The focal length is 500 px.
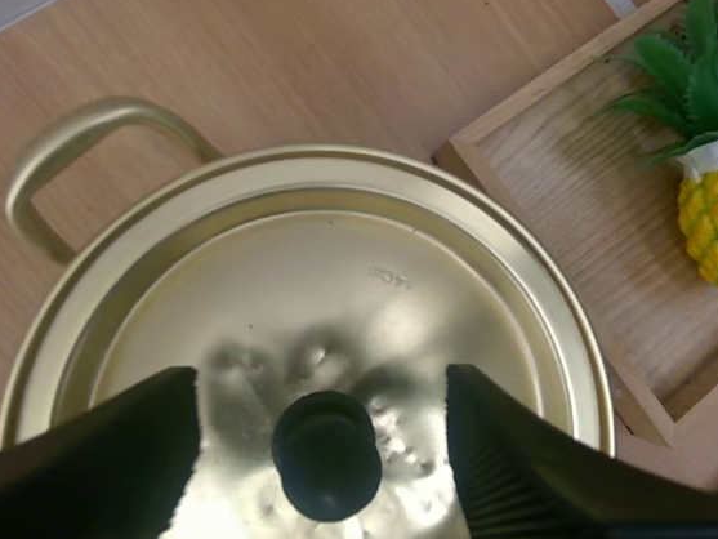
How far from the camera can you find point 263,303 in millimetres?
148

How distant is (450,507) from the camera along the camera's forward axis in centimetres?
14.7

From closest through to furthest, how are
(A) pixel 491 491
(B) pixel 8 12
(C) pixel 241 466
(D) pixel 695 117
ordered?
(A) pixel 491 491 → (C) pixel 241 466 → (D) pixel 695 117 → (B) pixel 8 12

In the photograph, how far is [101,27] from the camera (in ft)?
0.711

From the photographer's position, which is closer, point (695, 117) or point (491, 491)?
point (491, 491)

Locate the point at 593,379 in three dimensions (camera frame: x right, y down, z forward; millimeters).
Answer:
(72, 34, 152)

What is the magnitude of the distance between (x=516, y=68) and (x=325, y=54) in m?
0.092

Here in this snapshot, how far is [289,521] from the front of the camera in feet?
0.465

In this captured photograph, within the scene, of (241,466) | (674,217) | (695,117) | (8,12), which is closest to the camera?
(241,466)

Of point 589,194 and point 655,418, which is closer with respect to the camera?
point 655,418

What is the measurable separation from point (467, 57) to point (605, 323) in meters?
0.140

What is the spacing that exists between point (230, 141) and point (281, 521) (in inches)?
6.02

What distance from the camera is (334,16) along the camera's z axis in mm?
229

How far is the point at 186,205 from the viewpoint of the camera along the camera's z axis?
0.144 metres

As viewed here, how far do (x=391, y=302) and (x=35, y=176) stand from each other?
9.9cm

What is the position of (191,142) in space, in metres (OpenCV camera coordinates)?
(-0.048, -0.036, 0.143)

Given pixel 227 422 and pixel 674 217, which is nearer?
pixel 227 422

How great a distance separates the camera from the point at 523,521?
7.1 cm

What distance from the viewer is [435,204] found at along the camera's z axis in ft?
0.501

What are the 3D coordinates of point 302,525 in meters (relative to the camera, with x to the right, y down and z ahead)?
(-0.016, 0.072, 0.142)

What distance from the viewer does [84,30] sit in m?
0.216

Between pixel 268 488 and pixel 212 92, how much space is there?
165 mm

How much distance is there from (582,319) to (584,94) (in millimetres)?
131
